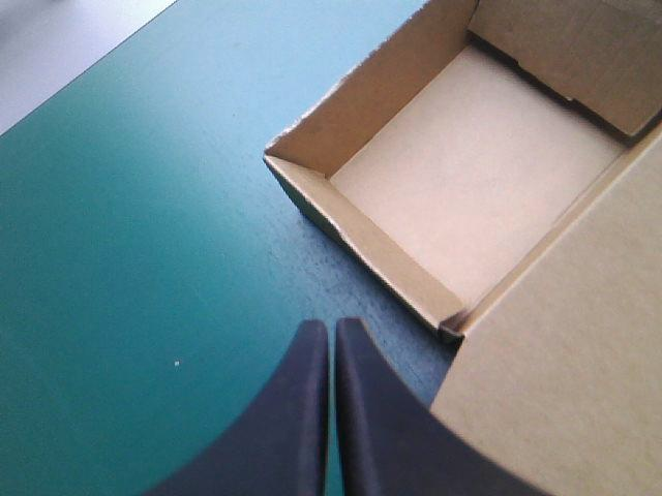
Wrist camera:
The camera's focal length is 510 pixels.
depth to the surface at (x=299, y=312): 44.3 cm.
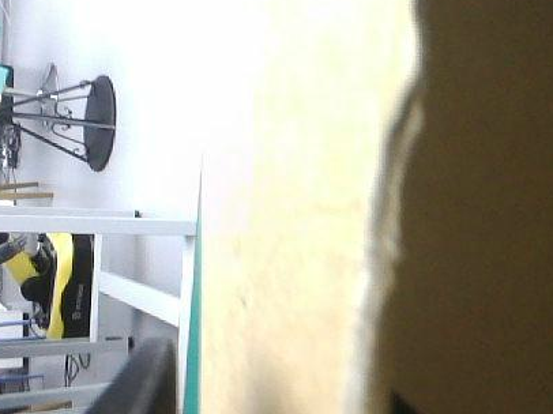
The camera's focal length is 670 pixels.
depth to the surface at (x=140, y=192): 356.1 cm.
